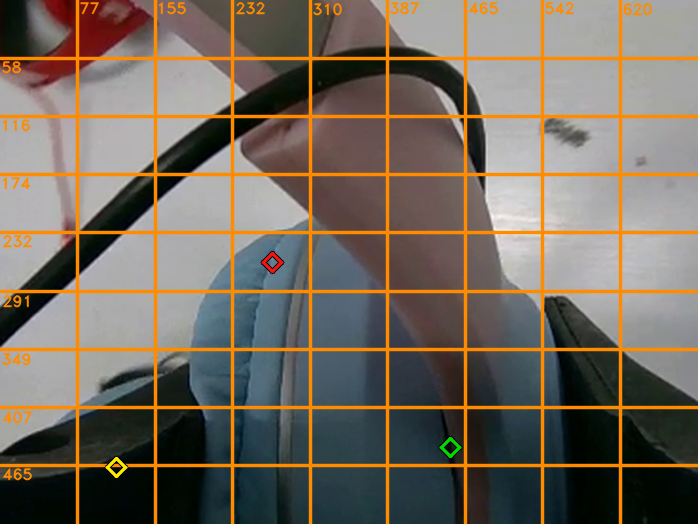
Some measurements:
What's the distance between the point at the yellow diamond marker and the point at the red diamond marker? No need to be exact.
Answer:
approx 45 millimeters
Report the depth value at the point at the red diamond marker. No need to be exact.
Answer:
Around 113 millimeters.
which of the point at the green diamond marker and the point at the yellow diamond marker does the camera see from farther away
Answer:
The point at the green diamond marker, I'd say.
